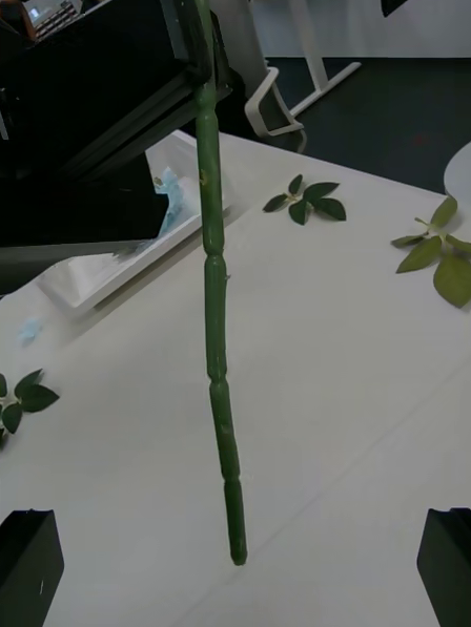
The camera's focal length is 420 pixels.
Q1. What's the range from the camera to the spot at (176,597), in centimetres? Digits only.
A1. 37

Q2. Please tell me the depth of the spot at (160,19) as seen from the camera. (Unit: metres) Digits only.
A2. 0.08

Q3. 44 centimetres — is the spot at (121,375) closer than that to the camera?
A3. nope

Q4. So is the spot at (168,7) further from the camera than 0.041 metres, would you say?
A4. yep

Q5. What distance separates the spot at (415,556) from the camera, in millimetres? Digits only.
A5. 310

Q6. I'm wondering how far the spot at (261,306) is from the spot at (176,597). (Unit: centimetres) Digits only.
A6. 34

